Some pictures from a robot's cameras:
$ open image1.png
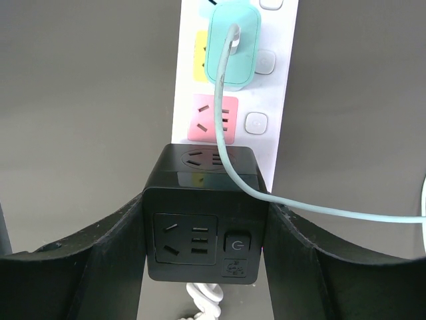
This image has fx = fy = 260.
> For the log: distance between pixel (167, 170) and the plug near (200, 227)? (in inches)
I get 1.3 inches.
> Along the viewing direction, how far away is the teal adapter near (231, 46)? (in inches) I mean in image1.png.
5.1 inches, roughly.
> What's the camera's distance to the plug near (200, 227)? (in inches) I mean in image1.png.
4.8 inches from the camera.
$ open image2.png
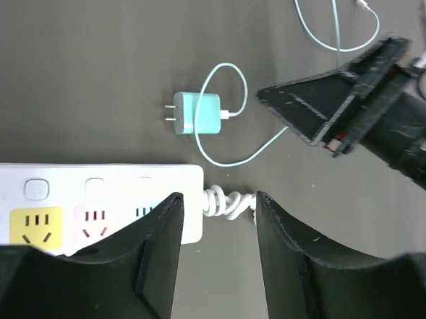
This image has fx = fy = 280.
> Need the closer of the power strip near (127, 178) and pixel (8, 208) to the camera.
Pixel (8, 208), by the look of it.
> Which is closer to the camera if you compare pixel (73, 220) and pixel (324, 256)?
Closer: pixel (324, 256)
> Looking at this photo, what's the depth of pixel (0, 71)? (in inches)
I'd estimate 9.0 inches.
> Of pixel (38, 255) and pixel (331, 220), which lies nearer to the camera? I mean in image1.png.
It looks like pixel (38, 255) is nearer.
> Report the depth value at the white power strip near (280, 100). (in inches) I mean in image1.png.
7.2 inches or so.
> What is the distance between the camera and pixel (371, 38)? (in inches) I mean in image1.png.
Around 7.9 inches.
